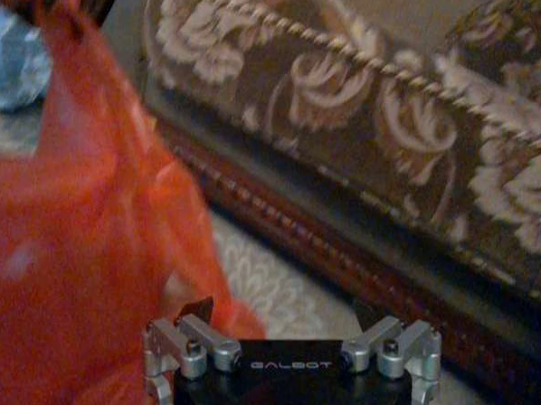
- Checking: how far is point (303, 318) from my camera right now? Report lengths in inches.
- 26.4 inches
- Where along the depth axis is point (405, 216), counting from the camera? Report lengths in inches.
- 20.3 inches
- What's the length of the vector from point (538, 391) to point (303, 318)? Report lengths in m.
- 0.493 metres
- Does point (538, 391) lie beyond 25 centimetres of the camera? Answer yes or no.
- yes
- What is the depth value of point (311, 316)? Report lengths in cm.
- 68.2 centimetres
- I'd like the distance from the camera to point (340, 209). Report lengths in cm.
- 64.9 centimetres
